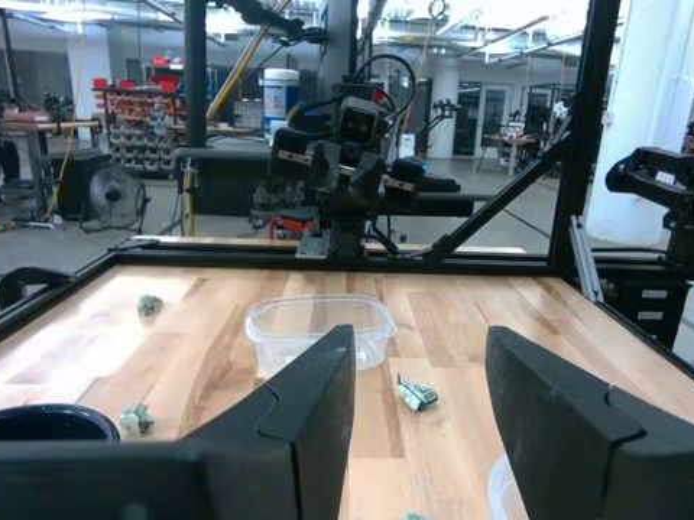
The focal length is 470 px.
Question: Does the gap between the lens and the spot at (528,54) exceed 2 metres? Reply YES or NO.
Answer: YES

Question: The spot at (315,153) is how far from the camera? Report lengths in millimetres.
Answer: Approximately 551 millimetres

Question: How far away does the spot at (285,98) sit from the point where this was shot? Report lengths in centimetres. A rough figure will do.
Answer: Approximately 144 centimetres

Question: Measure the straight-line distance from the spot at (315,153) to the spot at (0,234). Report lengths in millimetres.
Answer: Approximately 3856 millimetres

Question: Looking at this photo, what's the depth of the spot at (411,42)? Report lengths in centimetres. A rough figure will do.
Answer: Approximately 423 centimetres

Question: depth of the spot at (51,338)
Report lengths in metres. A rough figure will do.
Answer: Approximately 0.55 metres

